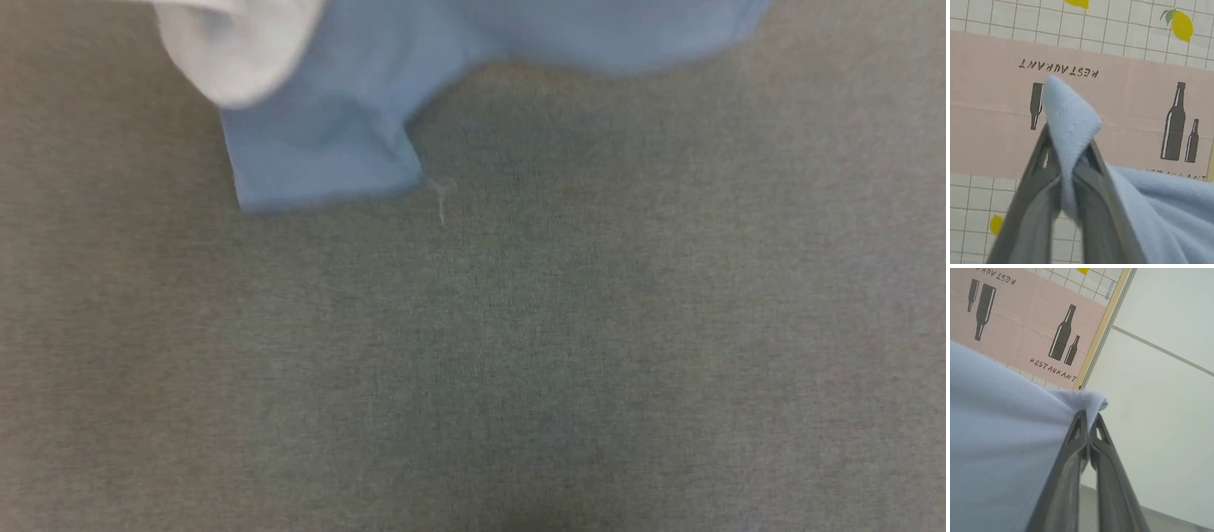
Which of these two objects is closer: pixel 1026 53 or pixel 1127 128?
pixel 1026 53

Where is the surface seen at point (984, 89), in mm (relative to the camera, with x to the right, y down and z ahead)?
(-213, -92, 629)

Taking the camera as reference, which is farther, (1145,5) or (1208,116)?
(1208,116)

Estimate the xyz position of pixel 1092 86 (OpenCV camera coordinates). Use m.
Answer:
(0.023, -0.104, 0.670)

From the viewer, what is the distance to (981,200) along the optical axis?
0.674 meters

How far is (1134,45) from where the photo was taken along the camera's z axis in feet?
2.212

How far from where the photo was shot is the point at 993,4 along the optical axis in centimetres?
60.9

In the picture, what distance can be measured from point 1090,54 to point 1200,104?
0.288m

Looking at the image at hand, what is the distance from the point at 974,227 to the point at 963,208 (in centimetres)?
5.2

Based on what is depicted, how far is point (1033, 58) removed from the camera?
0.637 metres

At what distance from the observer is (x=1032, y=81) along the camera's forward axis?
64.3cm

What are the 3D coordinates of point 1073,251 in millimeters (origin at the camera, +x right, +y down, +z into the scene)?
(-19, 258, 666)

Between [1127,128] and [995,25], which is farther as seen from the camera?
[1127,128]

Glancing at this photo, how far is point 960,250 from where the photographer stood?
68.7cm

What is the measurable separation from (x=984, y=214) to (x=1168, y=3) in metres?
0.635

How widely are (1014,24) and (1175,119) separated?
0.427m

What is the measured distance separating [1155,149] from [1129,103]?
12.4 centimetres

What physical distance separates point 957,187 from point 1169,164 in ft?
1.605

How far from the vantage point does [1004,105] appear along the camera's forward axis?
2.106ft

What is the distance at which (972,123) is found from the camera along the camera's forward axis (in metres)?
0.638

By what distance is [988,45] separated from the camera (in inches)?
24.26
